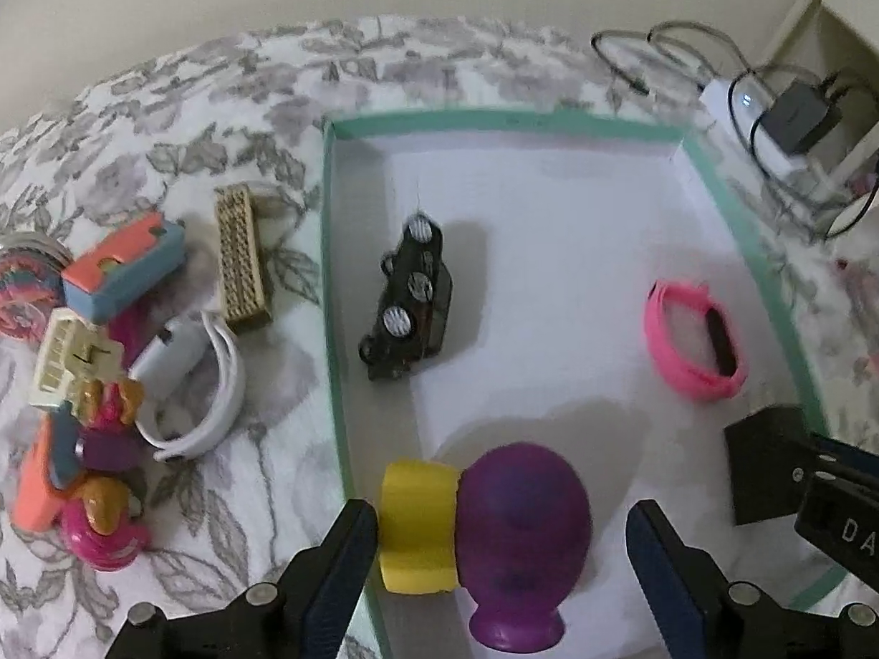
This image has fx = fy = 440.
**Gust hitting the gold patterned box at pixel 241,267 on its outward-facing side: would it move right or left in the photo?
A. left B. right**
B

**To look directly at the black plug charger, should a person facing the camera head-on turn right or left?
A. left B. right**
A

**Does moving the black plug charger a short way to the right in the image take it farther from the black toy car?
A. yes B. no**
A

